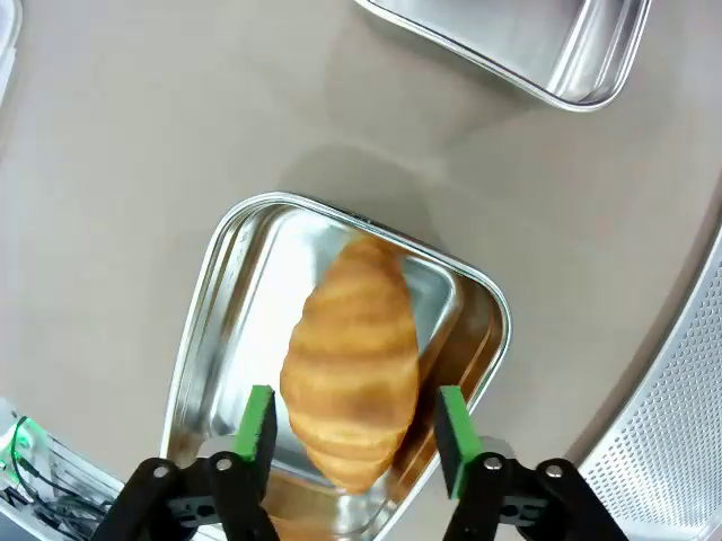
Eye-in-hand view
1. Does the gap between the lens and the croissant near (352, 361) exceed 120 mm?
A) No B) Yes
B)
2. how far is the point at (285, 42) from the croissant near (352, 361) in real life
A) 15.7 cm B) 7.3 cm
A)
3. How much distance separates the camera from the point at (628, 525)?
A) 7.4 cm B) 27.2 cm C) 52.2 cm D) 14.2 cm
B)
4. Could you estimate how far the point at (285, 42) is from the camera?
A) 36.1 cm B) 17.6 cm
B)
